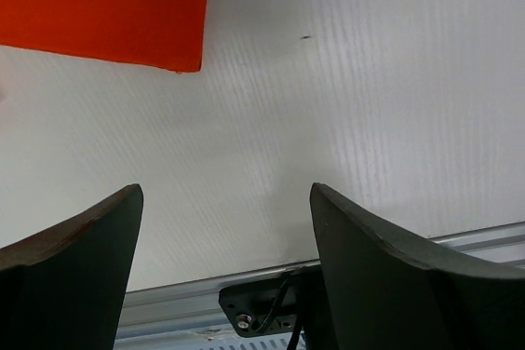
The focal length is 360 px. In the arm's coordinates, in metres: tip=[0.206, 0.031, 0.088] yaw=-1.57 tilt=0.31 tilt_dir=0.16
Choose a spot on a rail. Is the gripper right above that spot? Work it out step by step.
Rail: at (191, 307)
Where the gripper would land: (233, 103)
Offset right in the image ≈ -0.039 m
Offset up in the image ≈ -0.217 m
Image right, in the arm's axes = (cos(yaw), sin(yaw)) = (cos(-1.57), sin(-1.57)) = (0.001, -1.000)
Image up, in the arm's axes = (-sin(yaw), cos(yaw)) = (1.000, 0.001)
Move = offset right × image right + offset up × image up = -0.039 × (0.001, -1.000) + (-0.217) × (1.000, 0.001) = (-0.217, 0.039) m
Target = tip + move = (0.206, 0.031) + (-0.217, 0.039) = (-0.011, 0.070) m
Length of the move = √((-0.217)² + 0.039²) = 0.220 m
Lined up (within 0.02 m)? 0.220 ≥ 0.02, so no
